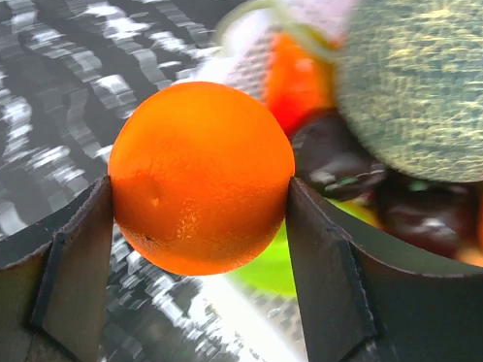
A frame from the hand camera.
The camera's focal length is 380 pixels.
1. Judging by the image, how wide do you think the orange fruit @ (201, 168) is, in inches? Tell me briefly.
2.5 inches wide.
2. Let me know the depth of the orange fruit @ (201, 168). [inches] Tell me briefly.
Depth: 4.8 inches.
